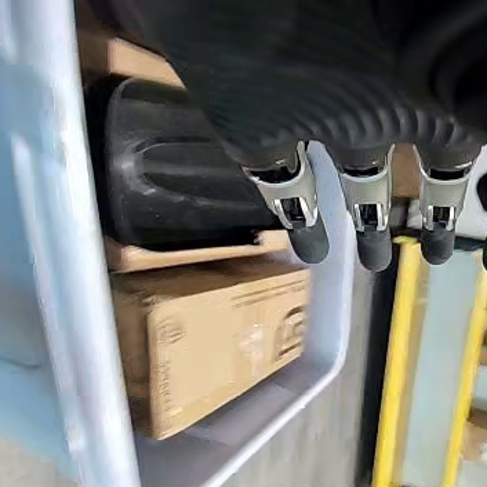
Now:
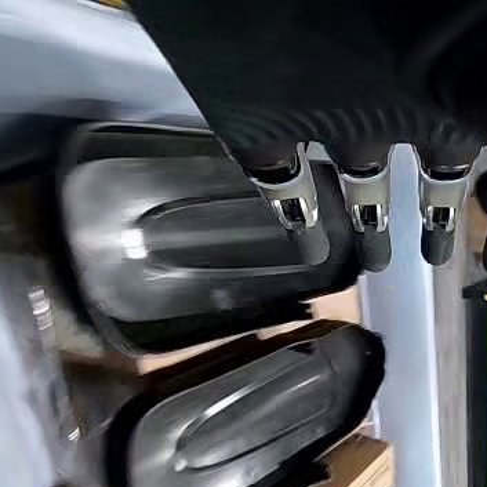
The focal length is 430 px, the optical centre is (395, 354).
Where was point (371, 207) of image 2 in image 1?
on the gripper
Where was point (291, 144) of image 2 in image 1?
on the gripper
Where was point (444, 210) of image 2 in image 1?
on the gripper
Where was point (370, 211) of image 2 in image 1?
on the gripper
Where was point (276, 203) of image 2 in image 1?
on the gripper
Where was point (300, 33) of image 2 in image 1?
on the gripper
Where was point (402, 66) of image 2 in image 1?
on the gripper
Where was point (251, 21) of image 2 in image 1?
on the gripper
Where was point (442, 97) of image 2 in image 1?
on the gripper
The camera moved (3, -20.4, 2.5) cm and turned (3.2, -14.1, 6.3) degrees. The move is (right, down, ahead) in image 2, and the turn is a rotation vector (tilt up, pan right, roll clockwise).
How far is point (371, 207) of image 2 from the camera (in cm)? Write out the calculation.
Same point in image 1: it moves with the camera, so can't triangulate
Depth by eye ~ 16.1 cm
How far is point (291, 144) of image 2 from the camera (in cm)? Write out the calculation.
Same point in image 1: it moves with the camera, so can't triangulate
Depth by eye ~ 9.4 cm
